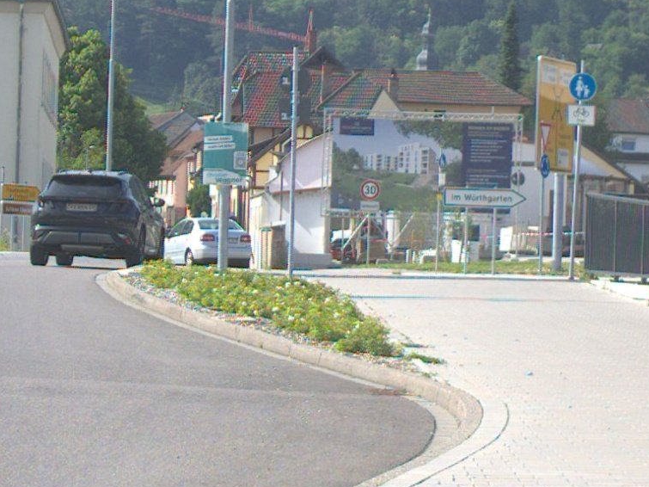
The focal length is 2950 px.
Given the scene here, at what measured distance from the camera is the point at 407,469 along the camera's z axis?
16.2 metres

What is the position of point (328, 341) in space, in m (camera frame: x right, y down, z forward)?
(0.04, 0.84, 25.70)

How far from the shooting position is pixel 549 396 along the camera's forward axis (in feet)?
66.8

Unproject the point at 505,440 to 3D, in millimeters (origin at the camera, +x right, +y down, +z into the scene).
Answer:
(1023, 1117, 16843)

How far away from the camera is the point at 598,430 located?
17.5 metres

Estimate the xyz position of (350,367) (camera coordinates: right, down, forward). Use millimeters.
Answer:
(206, 998, 23904)

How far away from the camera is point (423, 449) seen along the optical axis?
57.3 ft

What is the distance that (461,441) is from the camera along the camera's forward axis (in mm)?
18054

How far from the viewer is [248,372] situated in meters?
22.7

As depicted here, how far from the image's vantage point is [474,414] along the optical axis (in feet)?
66.0

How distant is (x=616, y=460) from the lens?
1577cm

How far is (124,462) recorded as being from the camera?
1576cm
